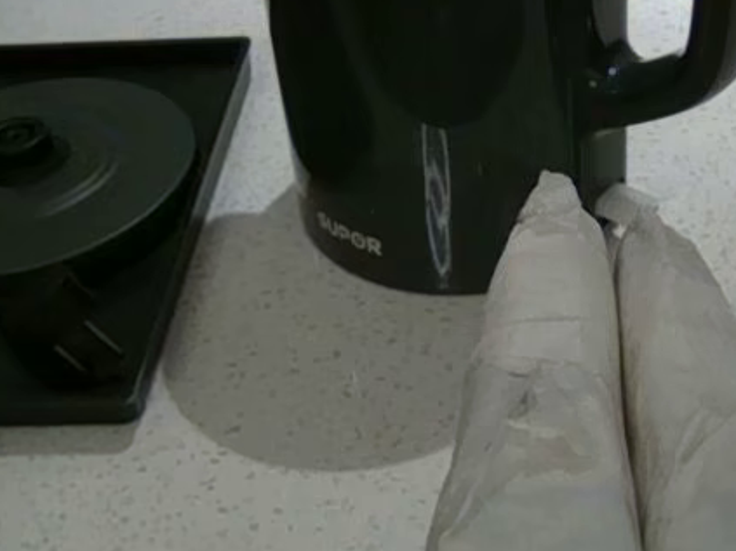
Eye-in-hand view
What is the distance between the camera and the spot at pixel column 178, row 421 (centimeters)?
I'd say 40.4 cm.
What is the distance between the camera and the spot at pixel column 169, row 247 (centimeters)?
I'd say 46.4 cm.
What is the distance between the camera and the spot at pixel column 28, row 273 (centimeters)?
I'd say 44.4 cm.
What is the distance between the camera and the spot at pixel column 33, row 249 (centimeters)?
I'd say 45.2 cm.
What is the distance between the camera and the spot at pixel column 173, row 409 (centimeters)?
I'd say 40.8 cm.
